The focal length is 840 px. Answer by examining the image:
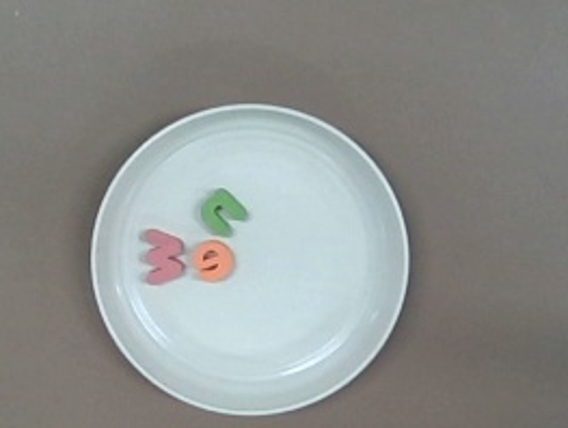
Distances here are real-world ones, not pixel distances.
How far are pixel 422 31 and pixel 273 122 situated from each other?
0.106 metres

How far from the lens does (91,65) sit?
0.529m

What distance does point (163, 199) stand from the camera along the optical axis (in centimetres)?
53.6

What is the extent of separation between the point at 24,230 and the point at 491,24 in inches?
12.57

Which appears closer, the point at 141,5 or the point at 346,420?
the point at 141,5

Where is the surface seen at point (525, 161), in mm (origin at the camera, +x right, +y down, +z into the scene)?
(152, -32, 543)

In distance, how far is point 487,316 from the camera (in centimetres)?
55.7

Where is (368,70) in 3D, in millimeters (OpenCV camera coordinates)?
(51, -87, 533)

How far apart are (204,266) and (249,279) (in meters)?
0.031

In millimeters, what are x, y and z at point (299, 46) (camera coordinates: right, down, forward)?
(8, -101, 530)

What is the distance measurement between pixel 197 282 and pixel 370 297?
113mm

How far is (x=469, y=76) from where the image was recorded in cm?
53.5

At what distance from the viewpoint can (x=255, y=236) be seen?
54.2 centimetres

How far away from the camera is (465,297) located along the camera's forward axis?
554mm

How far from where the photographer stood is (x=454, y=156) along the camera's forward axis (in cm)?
54.2

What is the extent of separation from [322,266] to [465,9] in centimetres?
17.8

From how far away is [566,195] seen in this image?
1.796ft

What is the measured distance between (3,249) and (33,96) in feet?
0.332

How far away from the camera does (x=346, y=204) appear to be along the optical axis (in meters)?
0.538
